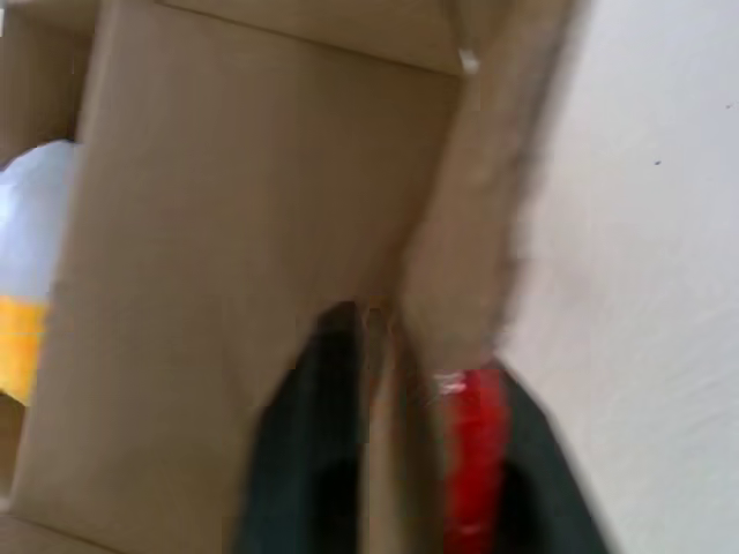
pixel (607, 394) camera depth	153 mm
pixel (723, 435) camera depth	140 mm
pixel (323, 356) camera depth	71 mm
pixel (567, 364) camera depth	157 mm
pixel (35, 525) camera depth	116 mm
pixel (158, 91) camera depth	115 mm
